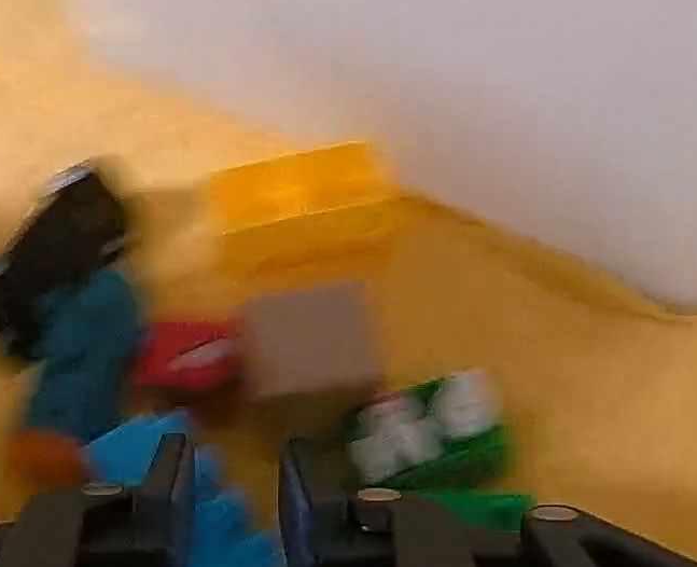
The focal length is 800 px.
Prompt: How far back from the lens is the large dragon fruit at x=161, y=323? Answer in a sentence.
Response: No large dragon fruit in view, so I can't say.

